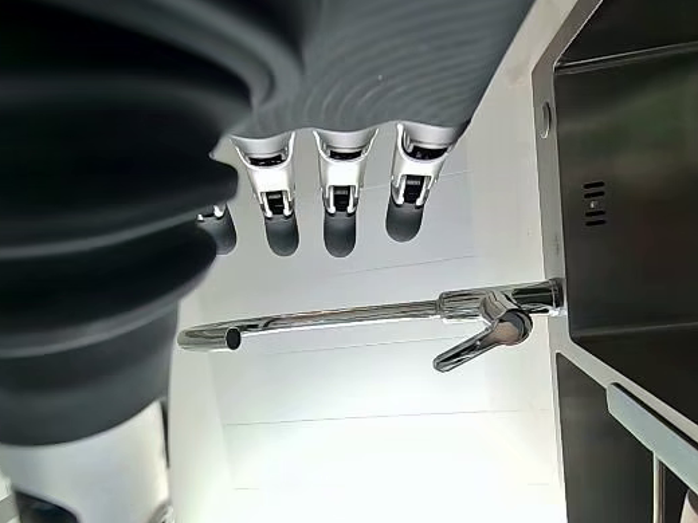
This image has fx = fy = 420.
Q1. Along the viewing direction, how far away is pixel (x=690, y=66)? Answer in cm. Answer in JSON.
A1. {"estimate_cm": 43.3}

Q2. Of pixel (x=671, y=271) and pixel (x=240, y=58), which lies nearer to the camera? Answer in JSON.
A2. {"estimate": "pixel (x=240, y=58)"}

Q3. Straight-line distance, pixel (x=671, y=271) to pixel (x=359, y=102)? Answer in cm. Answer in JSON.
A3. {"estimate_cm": 49.8}

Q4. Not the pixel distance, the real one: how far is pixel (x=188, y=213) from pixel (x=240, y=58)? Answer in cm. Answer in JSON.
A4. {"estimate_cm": 2.3}

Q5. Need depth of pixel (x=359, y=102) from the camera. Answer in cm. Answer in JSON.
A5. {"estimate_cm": 9.4}

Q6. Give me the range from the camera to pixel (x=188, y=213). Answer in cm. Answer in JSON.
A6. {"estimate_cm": 6.1}

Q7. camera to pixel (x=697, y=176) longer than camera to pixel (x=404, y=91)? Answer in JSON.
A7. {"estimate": true}

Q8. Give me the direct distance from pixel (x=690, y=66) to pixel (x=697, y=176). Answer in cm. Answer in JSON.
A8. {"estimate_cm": 10.4}

